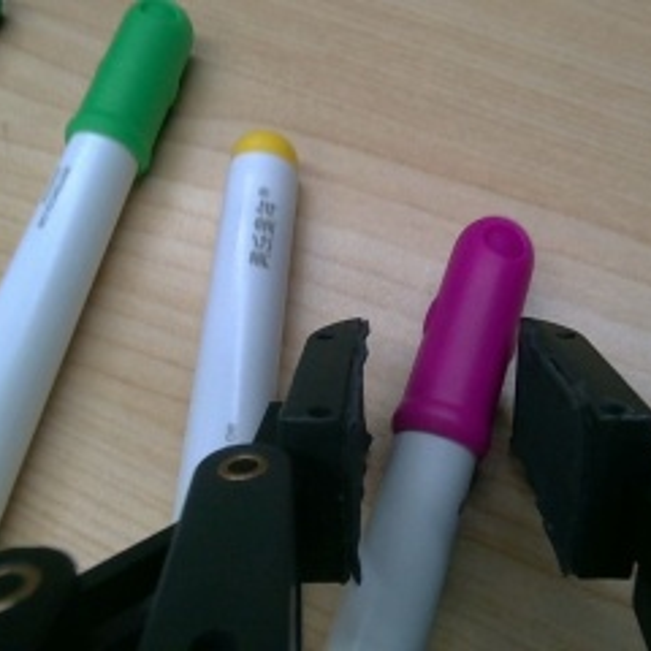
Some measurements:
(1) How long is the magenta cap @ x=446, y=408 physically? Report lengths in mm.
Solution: 38
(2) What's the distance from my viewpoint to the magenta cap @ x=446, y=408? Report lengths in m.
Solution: 0.102
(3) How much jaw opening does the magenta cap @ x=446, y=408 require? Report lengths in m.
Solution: 0.015
